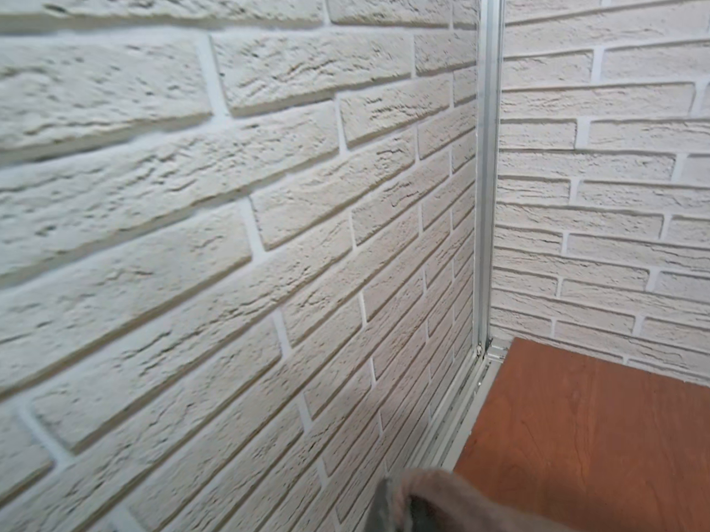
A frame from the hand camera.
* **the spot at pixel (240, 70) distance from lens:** 271 millimeters
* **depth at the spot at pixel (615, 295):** 646 millimeters
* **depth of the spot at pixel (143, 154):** 229 millimeters
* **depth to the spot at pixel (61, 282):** 207 millimeters
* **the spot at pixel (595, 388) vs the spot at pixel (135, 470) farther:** the spot at pixel (595, 388)
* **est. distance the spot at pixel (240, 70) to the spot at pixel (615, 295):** 709 millimeters
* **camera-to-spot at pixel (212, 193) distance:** 266 millimeters
